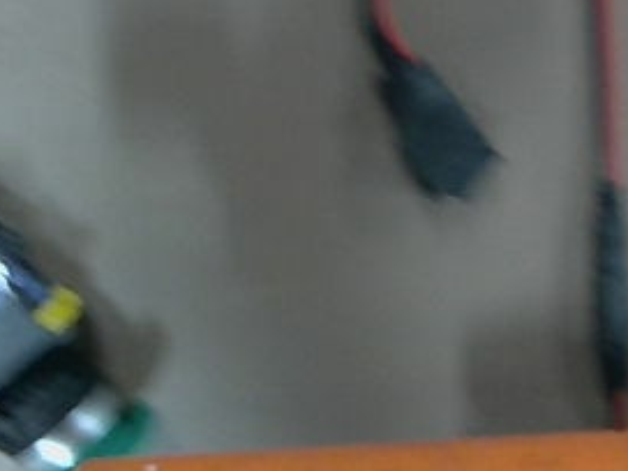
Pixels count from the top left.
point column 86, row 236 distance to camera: 11.0 inches.
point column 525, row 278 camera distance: 11.8 inches.
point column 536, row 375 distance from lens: 12.2 inches.
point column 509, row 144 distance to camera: 11.4 inches.
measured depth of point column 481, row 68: 11.1 inches.
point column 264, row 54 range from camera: 10.7 inches.
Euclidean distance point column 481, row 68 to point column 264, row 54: 2.3 inches.
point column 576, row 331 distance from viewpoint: 12.1 inches.
